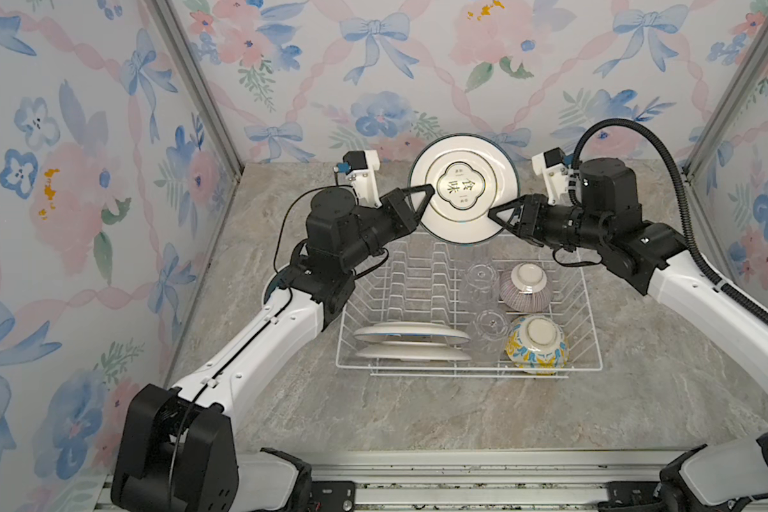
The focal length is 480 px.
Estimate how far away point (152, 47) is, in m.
0.916
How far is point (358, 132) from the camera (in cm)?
117.8
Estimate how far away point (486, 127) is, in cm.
117.0
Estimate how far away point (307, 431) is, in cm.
83.5
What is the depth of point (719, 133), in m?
1.124
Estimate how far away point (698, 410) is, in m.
0.857
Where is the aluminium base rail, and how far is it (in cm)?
(598, 510), 72.6 cm
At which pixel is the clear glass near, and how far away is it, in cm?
(480, 333), 81.8 cm
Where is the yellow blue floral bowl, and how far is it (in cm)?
(536, 344), 85.4 cm
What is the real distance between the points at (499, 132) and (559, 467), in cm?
73.8
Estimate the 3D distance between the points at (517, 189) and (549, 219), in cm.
10.2
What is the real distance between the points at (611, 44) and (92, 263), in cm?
102.7
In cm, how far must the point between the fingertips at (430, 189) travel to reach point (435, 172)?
2.8
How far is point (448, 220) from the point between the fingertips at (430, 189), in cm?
5.9
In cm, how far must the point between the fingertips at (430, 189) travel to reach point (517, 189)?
14.0
